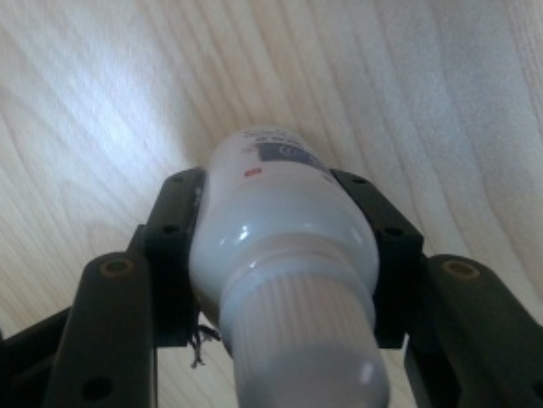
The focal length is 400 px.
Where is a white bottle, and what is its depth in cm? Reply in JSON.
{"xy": [282, 260], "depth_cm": 6.3}
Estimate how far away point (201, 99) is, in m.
0.112
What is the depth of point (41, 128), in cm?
11.5
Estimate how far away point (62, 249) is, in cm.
12.8
